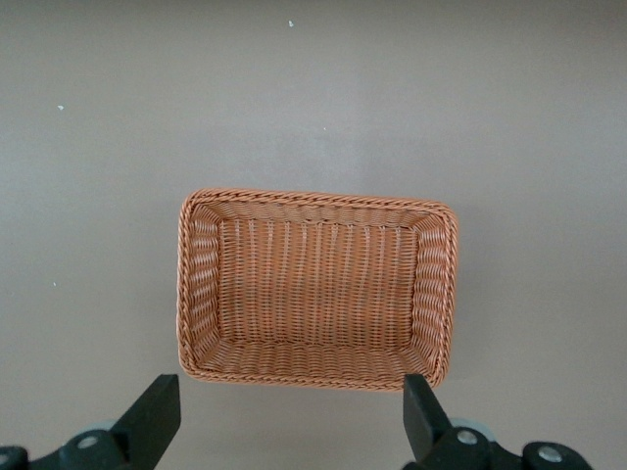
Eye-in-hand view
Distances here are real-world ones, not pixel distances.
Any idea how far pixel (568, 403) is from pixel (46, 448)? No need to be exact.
Around 30in.
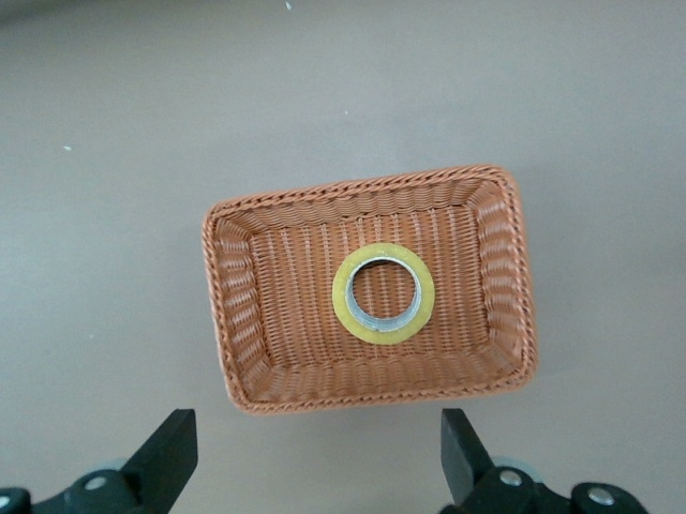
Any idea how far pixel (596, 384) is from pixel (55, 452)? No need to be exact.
Around 28in.
